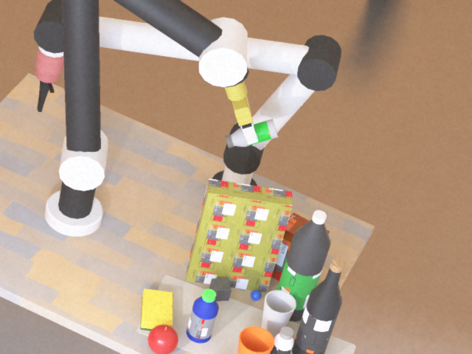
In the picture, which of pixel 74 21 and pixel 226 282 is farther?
pixel 226 282

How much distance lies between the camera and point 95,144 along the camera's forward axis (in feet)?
12.491

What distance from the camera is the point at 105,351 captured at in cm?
456.5

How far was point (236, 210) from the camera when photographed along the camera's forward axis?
12.331ft

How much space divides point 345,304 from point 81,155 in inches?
54.00

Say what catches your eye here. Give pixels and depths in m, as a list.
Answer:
- sponge (156, 309): 3.780 m
- bottle (260, 133): 3.788 m

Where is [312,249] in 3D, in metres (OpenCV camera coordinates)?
(0.175, 0.166, 3.725)

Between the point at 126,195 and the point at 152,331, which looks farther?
the point at 126,195

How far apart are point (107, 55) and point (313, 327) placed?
2108mm

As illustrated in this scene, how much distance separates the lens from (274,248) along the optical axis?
3.839 m

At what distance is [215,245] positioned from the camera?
3834 millimetres

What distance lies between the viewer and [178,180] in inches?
164.45

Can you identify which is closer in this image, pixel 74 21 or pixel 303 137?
pixel 74 21

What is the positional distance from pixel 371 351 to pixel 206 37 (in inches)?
60.00

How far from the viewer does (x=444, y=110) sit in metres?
5.717

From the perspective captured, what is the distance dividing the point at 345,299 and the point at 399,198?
538mm

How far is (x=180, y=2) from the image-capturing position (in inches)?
140.10

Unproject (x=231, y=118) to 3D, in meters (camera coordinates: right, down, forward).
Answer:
(-0.016, -0.197, 5.450)
